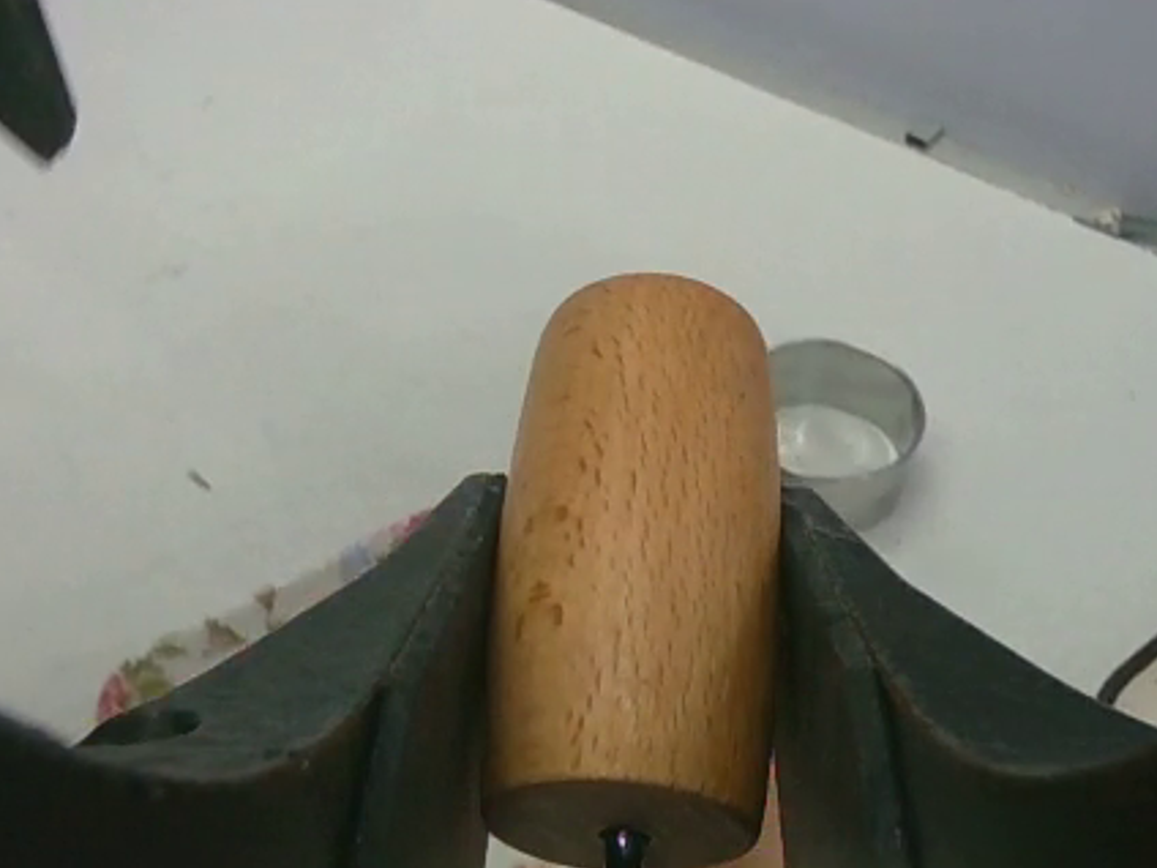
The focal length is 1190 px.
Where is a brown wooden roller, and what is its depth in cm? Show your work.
Location: (634, 571)
Edges: (497, 565), (769, 579)
Size in the image = √((769 - 497)² + (579 - 565)²) = 272 px
Actual size ≈ 2.8 cm
Distance = focal length × actual size / size in the image = 1190 × 2.8 / 272 = 12.2 cm
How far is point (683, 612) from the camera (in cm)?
11.2
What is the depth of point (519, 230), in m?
0.555
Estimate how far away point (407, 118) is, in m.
0.616
